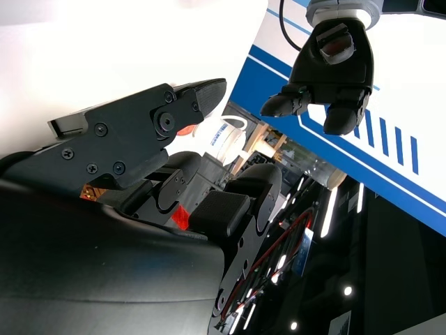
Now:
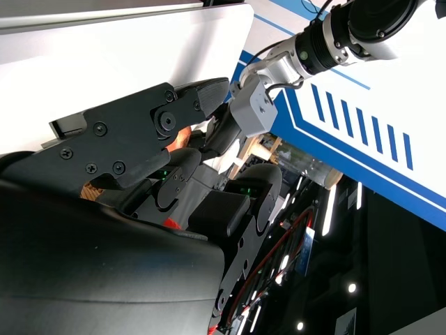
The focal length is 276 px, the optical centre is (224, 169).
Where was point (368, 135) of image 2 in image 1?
[374, 137]
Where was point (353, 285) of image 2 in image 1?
[349, 288]
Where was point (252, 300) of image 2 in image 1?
[247, 298]
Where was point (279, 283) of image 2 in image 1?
[274, 282]
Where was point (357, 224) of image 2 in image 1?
[356, 227]
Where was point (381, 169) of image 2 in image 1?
[385, 171]
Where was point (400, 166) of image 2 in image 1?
[405, 170]
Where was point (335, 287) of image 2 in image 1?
[331, 289]
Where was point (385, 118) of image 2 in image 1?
[393, 120]
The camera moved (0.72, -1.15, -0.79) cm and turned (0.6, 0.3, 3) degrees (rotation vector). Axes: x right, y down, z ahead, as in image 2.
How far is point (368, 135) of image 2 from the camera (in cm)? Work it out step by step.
Match in image 1: (374, 137)
Lens distortion: small
Corrected for the turn = (374, 137) rotated by (-0.6, -0.3, -3) degrees = (370, 132)
Parallax in y = 132 − 135 = -3 px, too small to triangulate
Depth ≈ 106.7 cm
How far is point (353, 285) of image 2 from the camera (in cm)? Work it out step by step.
Match in image 1: (349, 288)
Lens distortion: small
Corrected for the turn = (349, 288) rotated by (-0.6, -0.3, -3) degrees = (354, 284)
Parallax in x = 354 − 353 = 1 px, too small to triangulate
Depth ≈ 293.2 cm
